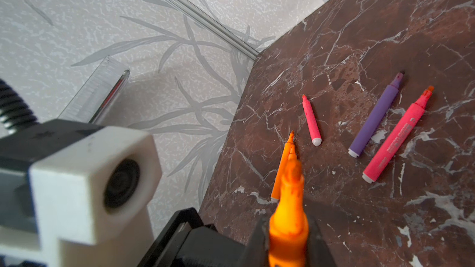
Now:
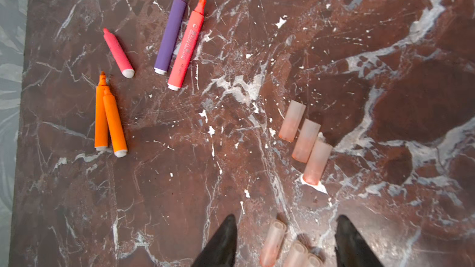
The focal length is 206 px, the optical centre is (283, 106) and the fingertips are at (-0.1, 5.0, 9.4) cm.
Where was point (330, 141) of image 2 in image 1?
out of view
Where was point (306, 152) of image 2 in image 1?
out of view
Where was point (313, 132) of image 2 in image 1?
out of view
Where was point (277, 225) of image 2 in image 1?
out of view
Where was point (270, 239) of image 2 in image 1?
out of view
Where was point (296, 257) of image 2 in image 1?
out of view
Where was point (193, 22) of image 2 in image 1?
[411, 116]
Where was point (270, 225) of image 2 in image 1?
out of view
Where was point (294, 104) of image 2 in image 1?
out of view
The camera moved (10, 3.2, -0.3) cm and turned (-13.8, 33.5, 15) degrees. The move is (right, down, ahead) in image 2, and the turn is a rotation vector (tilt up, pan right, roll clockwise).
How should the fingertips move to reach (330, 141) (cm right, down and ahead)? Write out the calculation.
In image 1: out of view, so can't triangulate
Estimated depth ≈ 19.0 cm
Right of the camera ≈ 4.3 cm
Down from the camera ≈ 3.0 cm
From the fingertips = (right, down, depth) − fingertips = (4.3, 3.0, 19.0) − (-0.1, 5.0, 9.4) = (4.4, -2.0, 9.6) cm
If I closed now, would that point be between the fingertips? no
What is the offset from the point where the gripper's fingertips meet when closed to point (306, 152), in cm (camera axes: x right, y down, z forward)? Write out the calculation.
In image 1: out of view, so can't triangulate
Estimated depth ≈ 18.7 cm
Right of the camera ≈ 2.1 cm
Down from the camera ≈ 3.9 cm
From the fingertips = (right, down, depth) − fingertips = (2.1, 3.9, 18.7) − (-0.1, 5.0, 9.4) = (2.2, -1.1, 9.3) cm
If I closed now, would that point be between the fingertips? no
